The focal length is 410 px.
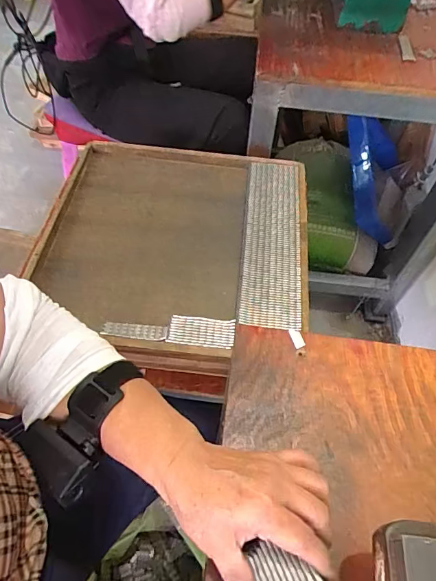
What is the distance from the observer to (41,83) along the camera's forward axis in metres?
1.130

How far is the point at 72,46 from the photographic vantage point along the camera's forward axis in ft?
3.014

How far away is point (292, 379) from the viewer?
0.385 m

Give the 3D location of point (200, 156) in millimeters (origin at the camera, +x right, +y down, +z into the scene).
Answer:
(-31, -244, 756)

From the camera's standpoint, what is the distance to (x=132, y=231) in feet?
2.187

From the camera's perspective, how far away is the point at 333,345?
405mm

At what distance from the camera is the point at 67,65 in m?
0.949

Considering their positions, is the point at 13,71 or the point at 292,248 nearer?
the point at 292,248

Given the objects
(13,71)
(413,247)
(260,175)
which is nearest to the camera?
(260,175)

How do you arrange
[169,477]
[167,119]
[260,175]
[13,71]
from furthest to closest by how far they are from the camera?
[13,71] → [167,119] → [260,175] → [169,477]

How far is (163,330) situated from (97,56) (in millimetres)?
691

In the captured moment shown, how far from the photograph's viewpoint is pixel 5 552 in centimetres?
27.0

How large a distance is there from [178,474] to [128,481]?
35.5 cm

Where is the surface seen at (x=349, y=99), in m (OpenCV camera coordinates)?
(0.231, -0.333, 0.722)

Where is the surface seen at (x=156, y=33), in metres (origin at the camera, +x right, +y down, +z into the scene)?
(-0.111, -0.464, 0.748)

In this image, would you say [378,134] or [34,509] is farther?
[378,134]

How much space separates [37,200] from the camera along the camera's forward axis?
153.5 centimetres

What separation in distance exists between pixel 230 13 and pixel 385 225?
72.5cm

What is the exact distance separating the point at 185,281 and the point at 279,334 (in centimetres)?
23.6

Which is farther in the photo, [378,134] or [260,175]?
[378,134]

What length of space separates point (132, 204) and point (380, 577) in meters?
0.599

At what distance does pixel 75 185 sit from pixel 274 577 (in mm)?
642

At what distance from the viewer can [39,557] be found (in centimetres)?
35.9
